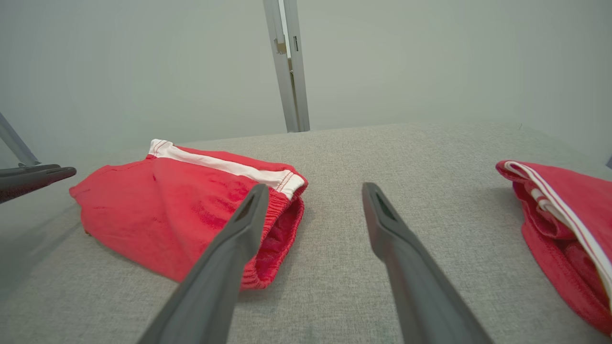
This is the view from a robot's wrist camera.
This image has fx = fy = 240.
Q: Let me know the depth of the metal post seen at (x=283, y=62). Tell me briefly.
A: Roughly 63.3 centimetres from the viewpoint.
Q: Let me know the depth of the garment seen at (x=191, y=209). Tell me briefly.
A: Roughly 19.7 centimetres from the viewpoint.
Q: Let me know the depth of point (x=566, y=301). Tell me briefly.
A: Roughly 15.0 centimetres from the viewpoint.
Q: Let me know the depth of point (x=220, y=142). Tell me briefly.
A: Roughly 43.9 centimetres from the viewpoint.
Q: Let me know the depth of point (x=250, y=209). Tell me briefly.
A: Roughly 9.0 centimetres from the viewpoint.
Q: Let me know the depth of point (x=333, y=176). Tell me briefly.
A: Roughly 29.0 centimetres from the viewpoint.
